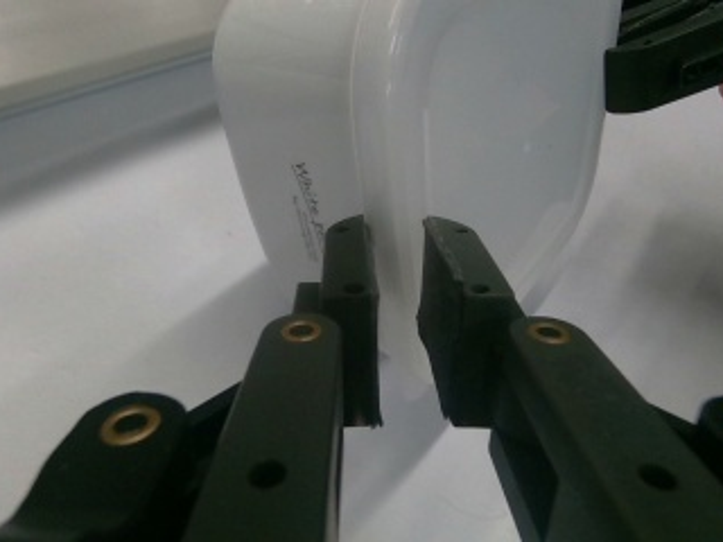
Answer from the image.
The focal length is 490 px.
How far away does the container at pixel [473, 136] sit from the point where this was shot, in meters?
about 0.138 m
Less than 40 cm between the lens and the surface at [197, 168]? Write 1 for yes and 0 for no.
1
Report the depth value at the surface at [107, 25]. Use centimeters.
about 22.6 cm
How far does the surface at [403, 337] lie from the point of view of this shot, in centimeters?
about 11.5 cm
